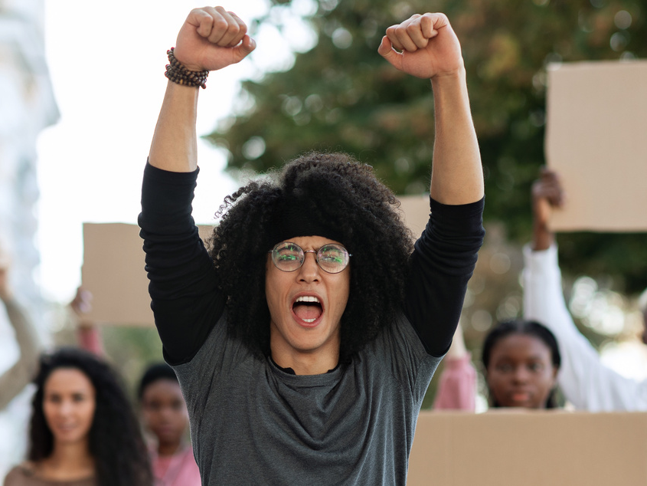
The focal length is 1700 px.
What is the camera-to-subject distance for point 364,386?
12.4 ft

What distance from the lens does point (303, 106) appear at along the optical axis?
16640 mm

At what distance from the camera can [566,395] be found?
6.87 metres

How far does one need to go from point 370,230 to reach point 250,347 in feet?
1.48

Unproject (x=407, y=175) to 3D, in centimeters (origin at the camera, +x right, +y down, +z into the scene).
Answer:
(76, -61, 1543)

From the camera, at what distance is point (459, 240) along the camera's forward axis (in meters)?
3.74

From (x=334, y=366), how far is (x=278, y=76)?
512 inches

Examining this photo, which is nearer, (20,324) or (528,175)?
(20,324)

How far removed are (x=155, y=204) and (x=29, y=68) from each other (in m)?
17.8

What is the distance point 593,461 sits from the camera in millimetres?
5302

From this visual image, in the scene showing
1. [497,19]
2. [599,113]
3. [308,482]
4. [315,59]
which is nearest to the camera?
[308,482]

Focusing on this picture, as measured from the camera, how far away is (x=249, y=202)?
4190 millimetres

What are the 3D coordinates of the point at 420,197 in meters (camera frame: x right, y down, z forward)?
(0.37, -0.17, 6.45)

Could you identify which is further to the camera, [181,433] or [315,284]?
[181,433]

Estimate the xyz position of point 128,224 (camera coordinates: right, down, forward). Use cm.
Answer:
(-76, -7, 666)

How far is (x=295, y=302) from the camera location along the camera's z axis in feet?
12.8

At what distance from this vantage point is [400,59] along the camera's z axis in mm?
3691

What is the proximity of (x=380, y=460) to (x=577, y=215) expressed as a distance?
3.30 meters

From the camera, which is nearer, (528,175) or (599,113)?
(599,113)

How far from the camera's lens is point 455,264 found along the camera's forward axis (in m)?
3.75

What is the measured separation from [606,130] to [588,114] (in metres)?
0.11

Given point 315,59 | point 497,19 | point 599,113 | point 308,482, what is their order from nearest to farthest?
point 308,482, point 599,113, point 497,19, point 315,59

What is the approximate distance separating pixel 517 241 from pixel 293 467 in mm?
11852
